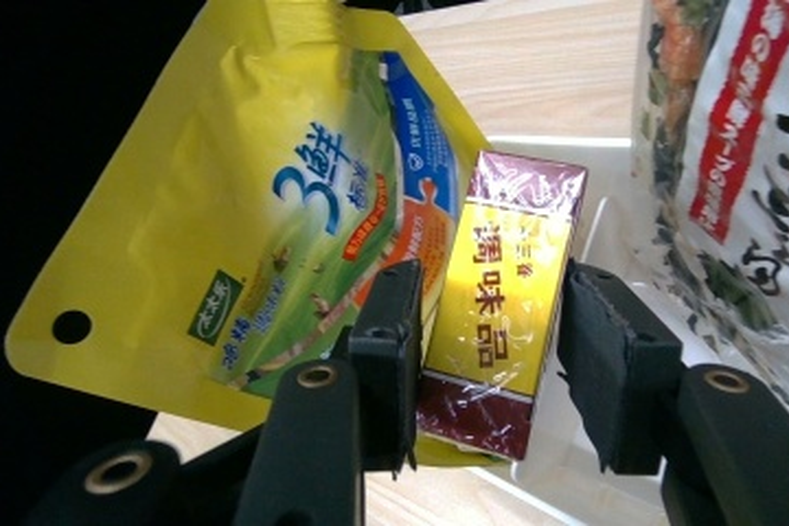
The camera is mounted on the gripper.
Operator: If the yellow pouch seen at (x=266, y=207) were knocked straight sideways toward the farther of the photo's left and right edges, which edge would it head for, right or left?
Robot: Right.
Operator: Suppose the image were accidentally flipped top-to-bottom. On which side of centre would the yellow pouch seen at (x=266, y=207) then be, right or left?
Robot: Left.
